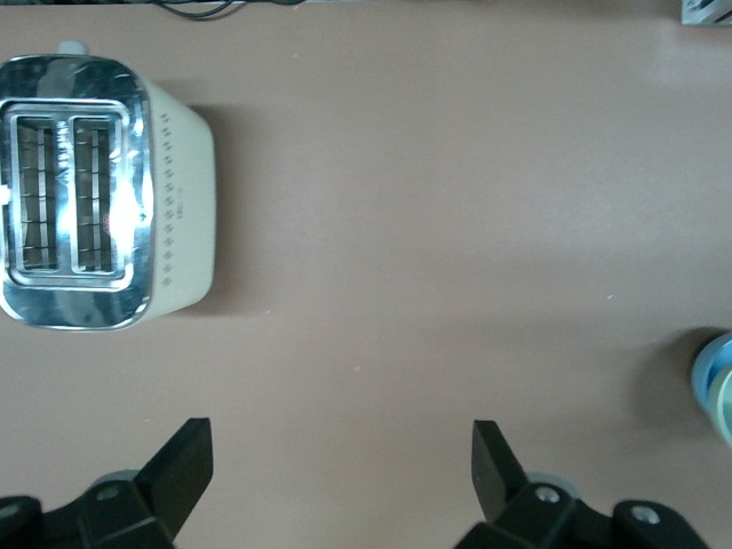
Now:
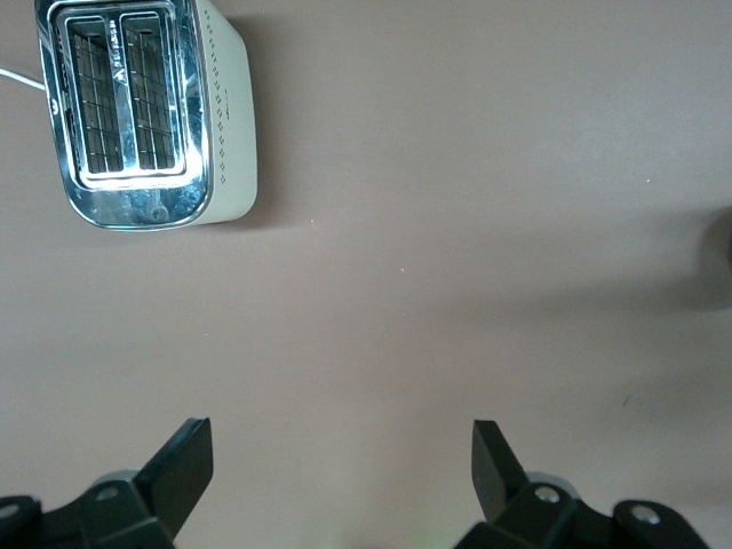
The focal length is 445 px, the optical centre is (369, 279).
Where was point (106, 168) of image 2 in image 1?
[44, 263]
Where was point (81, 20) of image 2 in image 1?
[31, 117]
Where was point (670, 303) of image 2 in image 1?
[632, 421]
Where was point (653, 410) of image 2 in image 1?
hidden
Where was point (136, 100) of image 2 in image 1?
[82, 198]
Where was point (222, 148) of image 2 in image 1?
[169, 249]
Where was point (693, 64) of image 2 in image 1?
[656, 187]
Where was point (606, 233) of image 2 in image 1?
[569, 346]
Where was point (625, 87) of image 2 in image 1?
[590, 203]
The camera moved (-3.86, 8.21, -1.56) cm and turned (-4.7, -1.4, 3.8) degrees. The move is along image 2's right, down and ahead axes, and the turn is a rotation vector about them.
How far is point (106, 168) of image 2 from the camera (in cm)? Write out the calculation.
In image 1: (44, 263)
Lens distortion: small
Without the rotation = (44, 263) rotated by (4.7, 1.4, -3.8) degrees = (57, 248)
Parallax in y = 248 - 168 = 80 px
Pixels from centre = 248 - 279 = -31 px
Depth = (focal length * move down - pixels from centre * move ahead) / parallax = (445 * 8.21 - (-31) * (-1.56)) / 80 = (3653.45 - 48.36) / 80 = 3605.09 / 80 = 45.1 cm
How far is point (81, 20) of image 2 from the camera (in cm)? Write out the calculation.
In image 1: (31, 117)
Lens distortion: small
Without the rotation = (31, 117) rotated by (4.7, 1.4, -3.8) degrees = (26, 101)
Parallax in y = 101 - 20 = 81 px
Pixels from centre = 101 - 279 = -178 px
Depth = (focal length * move down - pixels from centre * move ahead) / parallax = (445 * 8.21 - (-178) * (-1.56)) / 81 = (3653.45 - 277.68) / 81 = 3375.77 / 81 = 41.7 cm
